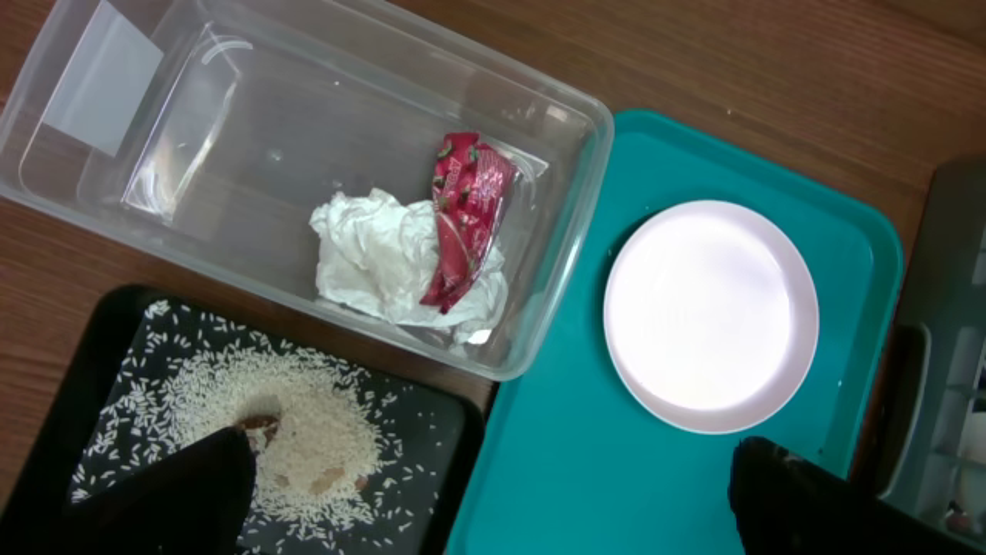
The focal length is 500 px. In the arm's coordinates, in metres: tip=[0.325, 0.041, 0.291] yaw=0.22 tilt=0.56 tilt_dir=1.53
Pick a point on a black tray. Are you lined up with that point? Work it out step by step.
Black tray: pixel (117, 330)
Going straight down, the gripper lands at: (435, 360)
Gap right in the picture ≈ -0.222 m
Gap up in the picture ≈ 0.016 m
Picture right, in the arm's axes = (cos(yaw), sin(yaw)) = (cos(0.22), sin(0.22)) = (0.976, 0.218)
Picture up, in the arm's axes = (-sin(yaw), cos(yaw)) = (-0.218, 0.976)
Move = gap right × picture right + gap up × picture up = -0.222 × (0.976, 0.218) + 0.016 × (-0.218, 0.976) = (-0.220, -0.033) m
Goal = tip + move = (0.325, 0.041) + (-0.220, -0.033) = (0.105, 0.008) m
Length of the move = √((-0.220)² + (-0.033)²) = 0.222 m
Lined up (within 0.02 m)? 0.222 ≥ 0.02, so no
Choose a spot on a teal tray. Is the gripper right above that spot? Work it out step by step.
Teal tray: pixel (596, 483)
Going straight down, the gripper lands at: (435, 360)
Gap right in the picture ≈ 0.133 m
Gap up in the picture ≈ -0.103 m
Picture right, in the arm's axes = (cos(yaw), sin(yaw)) = (cos(0.22), sin(0.22)) = (0.976, 0.218)
Picture up, in the arm's axes = (-sin(yaw), cos(yaw)) = (-0.218, 0.976)
Move = gap right × picture right + gap up × picture up = 0.133 × (0.976, 0.218) + (-0.103) × (-0.218, 0.976) = (0.152, -0.072) m
Goal = tip + move = (0.325, 0.041) + (0.152, -0.072) = (0.477, -0.031) m
Length of the move = √(0.152² + (-0.072)²) = 0.168 m
Lined up (within 0.02 m)? 0.168 ≥ 0.02, so no
